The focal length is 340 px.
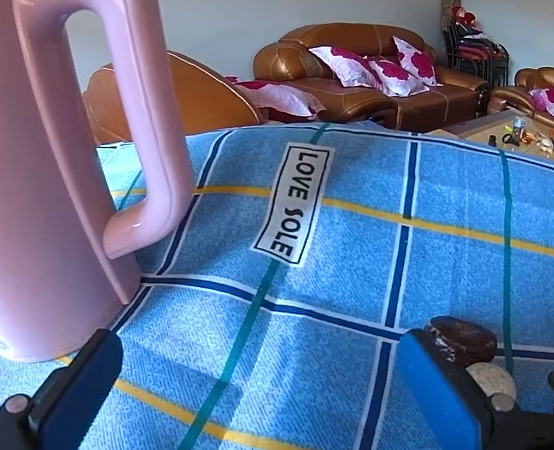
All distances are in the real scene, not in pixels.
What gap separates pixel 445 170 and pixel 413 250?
0.071 m

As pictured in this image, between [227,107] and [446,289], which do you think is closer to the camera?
[446,289]

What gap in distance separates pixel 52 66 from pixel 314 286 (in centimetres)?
18.8

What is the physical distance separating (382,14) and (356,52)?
92.7 centimetres

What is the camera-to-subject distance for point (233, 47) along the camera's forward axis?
2080mm

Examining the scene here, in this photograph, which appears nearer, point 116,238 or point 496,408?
point 496,408

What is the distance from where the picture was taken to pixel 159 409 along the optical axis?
0.134m

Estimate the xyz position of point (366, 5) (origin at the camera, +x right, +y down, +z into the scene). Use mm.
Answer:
(852, -2026, 2522)

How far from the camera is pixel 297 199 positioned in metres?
0.232

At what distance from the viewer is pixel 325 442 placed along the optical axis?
12.1 centimetres

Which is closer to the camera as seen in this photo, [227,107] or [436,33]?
[227,107]

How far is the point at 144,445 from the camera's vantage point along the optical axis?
0.386 ft

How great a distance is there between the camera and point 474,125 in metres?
1.446

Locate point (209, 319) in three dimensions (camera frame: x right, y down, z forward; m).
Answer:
(-0.037, 0.053, 0.178)

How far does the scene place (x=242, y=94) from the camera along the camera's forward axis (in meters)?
0.913

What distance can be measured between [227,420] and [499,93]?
11.277 feet

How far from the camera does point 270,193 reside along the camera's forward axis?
236 mm

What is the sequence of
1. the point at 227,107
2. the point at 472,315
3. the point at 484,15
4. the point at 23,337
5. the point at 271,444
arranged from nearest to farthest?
the point at 271,444
the point at 23,337
the point at 472,315
the point at 227,107
the point at 484,15

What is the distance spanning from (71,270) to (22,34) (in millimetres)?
125

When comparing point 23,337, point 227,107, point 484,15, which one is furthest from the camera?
point 484,15

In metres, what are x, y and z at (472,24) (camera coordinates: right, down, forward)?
(2.243, -2.285, 2.810)

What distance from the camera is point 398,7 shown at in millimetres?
2731
